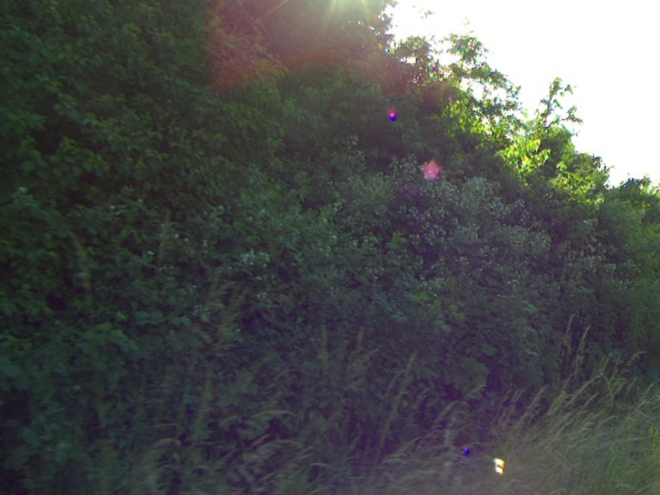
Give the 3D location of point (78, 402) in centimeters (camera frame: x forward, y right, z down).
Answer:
(571, -179, 108)

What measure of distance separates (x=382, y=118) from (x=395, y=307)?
18.2 feet

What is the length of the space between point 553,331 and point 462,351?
6.32ft

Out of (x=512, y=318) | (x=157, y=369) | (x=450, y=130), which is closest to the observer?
(x=157, y=369)

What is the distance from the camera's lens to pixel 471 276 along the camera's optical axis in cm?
905

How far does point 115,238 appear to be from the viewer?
668cm

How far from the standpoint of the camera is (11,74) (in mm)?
6228

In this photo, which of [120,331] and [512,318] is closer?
[120,331]

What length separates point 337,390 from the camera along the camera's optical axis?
6658 mm

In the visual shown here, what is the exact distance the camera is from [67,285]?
266 inches

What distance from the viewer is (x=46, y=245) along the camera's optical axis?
624 centimetres

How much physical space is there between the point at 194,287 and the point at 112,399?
1446 millimetres

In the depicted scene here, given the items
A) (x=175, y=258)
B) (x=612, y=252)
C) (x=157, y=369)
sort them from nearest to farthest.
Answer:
(x=157, y=369) → (x=175, y=258) → (x=612, y=252)

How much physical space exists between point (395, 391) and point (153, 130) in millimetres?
3120

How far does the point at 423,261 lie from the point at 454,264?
1.97 ft

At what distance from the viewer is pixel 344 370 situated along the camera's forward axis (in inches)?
267

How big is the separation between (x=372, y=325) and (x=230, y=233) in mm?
1551

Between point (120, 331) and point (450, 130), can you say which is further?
point (450, 130)

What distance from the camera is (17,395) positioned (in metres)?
5.52

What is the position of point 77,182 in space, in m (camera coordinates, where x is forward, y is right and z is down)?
(6.67, -2.07, -0.51)

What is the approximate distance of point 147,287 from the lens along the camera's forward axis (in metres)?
6.45

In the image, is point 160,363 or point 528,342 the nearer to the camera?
point 160,363

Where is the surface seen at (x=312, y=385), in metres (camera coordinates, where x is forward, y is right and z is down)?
(6.54, -0.13, 1.15)
